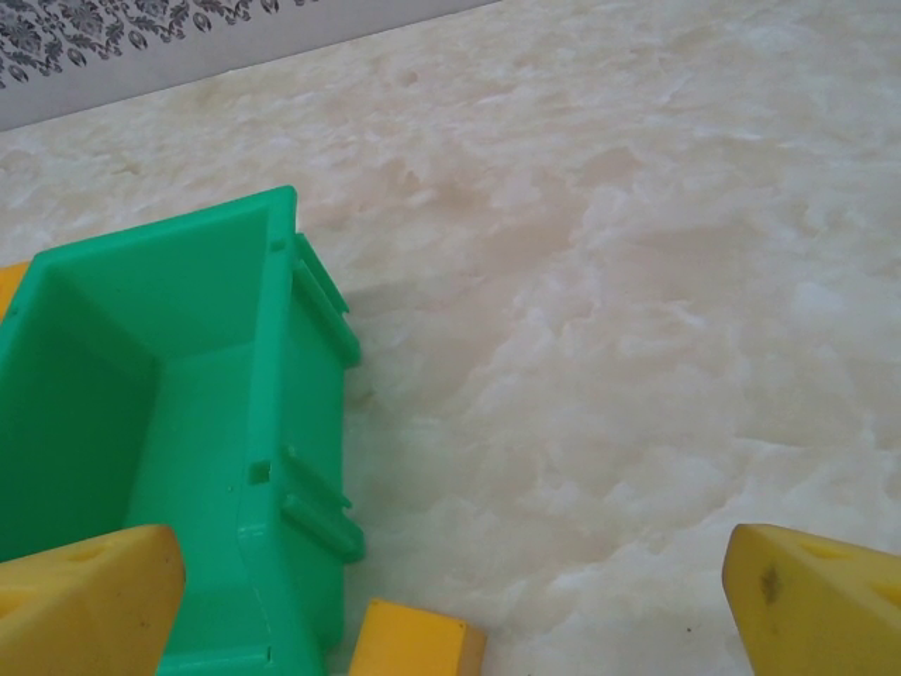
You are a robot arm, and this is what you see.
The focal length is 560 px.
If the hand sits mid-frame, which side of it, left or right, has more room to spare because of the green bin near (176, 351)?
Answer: right
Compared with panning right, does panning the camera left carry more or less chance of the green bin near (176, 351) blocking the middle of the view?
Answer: more
